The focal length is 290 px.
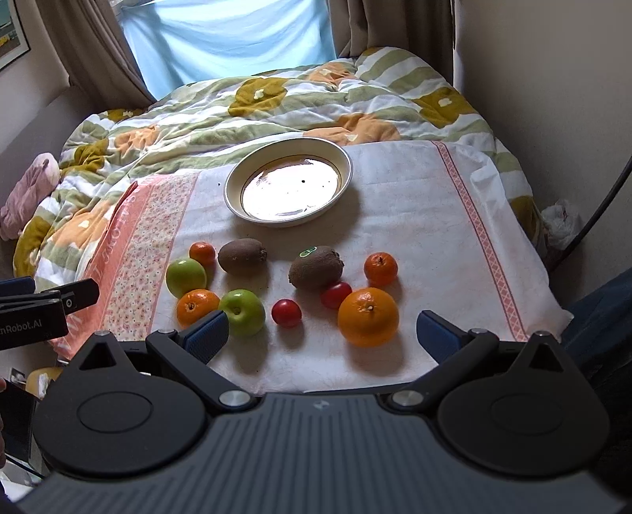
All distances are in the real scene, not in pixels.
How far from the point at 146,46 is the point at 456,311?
195.0 cm

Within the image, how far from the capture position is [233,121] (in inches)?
38.86

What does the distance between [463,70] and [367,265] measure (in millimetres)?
1364

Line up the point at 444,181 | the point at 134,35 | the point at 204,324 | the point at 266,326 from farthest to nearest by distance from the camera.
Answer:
1. the point at 134,35
2. the point at 444,181
3. the point at 266,326
4. the point at 204,324

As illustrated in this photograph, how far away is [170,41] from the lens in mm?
1242

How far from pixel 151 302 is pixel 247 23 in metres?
1.555

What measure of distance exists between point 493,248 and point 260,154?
0.403 meters

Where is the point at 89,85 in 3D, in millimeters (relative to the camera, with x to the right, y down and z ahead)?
(-1380, -947, 1166)

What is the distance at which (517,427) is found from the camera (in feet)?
0.130

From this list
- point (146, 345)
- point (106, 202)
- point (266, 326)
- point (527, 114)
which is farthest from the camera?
point (106, 202)

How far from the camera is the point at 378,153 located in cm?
49.3

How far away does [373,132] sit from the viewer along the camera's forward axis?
811 millimetres

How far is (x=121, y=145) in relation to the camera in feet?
3.369

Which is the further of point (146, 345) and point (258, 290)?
point (258, 290)

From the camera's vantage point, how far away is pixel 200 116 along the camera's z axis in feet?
3.526

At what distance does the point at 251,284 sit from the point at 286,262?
5.3 cm

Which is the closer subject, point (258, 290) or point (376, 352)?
point (376, 352)

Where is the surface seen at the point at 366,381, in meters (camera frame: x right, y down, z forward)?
(0.048, 0.140, 0.274)

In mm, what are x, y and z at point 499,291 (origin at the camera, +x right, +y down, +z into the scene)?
(218, 59, 306)

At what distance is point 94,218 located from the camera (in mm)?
827

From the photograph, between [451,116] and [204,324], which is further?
[451,116]

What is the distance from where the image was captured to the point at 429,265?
0.347m

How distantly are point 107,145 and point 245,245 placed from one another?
3.791 ft
